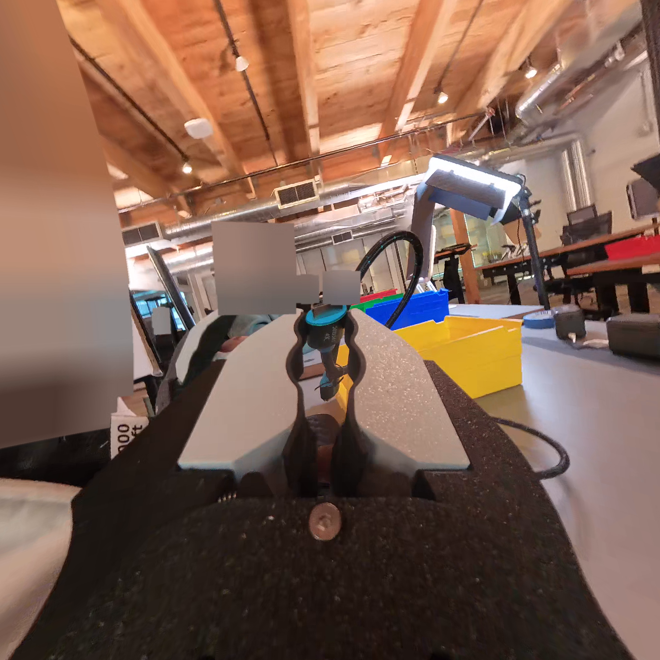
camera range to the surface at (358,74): 3.3 m
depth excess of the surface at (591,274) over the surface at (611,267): 0.3 m
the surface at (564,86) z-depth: 3.6 m
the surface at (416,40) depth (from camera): 2.9 m
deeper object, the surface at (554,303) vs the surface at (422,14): the surface at (554,303)
